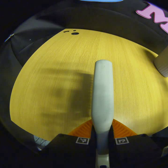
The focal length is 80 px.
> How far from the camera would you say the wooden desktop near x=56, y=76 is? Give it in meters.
0.264 meters
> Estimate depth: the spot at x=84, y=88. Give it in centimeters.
24.8 centimeters
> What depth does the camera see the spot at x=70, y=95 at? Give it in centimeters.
23.5 centimeters
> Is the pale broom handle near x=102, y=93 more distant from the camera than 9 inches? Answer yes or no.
No
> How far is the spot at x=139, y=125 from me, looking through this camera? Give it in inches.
7.1 inches
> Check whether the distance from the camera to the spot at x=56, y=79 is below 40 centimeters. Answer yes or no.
Yes
